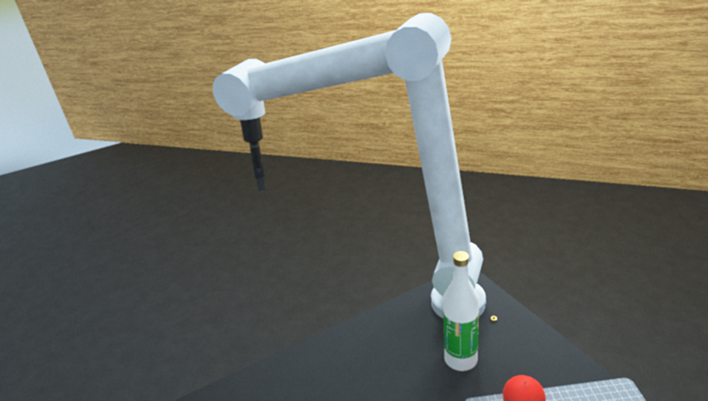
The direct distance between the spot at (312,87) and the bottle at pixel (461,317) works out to 60.1 cm.
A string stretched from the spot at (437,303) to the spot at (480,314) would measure 11.1 cm.
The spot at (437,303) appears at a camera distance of 127.5 cm.
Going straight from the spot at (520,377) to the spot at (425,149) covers 51.2 cm.
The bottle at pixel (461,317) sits 104.6 cm from the camera.
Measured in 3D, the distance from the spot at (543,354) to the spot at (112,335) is 204.4 cm.
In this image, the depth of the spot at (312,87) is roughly 111.1 cm.
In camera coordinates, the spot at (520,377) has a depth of 101.2 cm.
